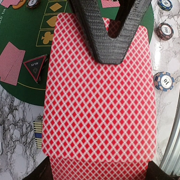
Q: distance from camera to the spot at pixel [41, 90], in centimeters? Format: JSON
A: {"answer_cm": 26.6}
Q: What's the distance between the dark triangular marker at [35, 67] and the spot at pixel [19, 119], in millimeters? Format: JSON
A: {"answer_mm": 132}
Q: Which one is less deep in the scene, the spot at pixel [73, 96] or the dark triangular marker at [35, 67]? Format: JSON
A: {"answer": "spot at pixel [73, 96]"}
